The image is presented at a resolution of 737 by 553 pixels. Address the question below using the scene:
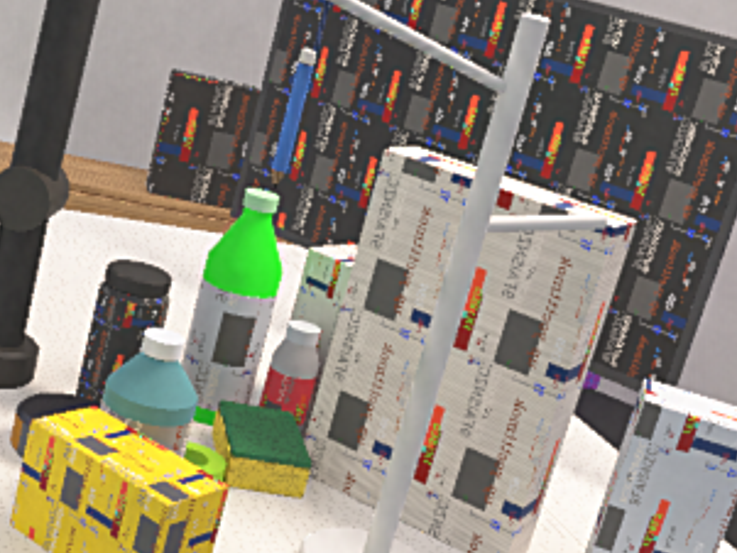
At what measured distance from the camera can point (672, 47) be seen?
120.9 cm

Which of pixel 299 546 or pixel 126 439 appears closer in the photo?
pixel 126 439

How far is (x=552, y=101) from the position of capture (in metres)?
1.274

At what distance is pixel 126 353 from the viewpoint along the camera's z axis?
107.8cm

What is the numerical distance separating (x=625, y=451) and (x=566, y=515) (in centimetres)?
16.5

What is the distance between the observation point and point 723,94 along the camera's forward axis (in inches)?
46.79

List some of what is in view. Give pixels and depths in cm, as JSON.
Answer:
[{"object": "sponge", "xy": [260, 449], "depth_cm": 106.7}, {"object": "bottle", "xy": [292, 370], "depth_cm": 116.6}, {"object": "jar", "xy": [121, 321], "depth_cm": 107.0}, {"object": "box", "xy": [118, 507], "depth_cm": 84.2}]

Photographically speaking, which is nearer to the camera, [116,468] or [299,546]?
[116,468]

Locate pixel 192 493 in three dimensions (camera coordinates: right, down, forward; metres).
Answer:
(-0.114, 0.141, 0.843)

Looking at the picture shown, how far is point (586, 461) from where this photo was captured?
4.436ft

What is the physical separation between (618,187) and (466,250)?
387 mm

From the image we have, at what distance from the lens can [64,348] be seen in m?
1.253

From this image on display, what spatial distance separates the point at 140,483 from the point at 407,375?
300mm

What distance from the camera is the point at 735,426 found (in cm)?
103.1

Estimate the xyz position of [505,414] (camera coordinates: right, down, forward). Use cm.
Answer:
(10.6, 10.8, 103.7)

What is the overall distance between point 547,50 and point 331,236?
0.310 meters

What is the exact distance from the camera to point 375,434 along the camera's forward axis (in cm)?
109.0
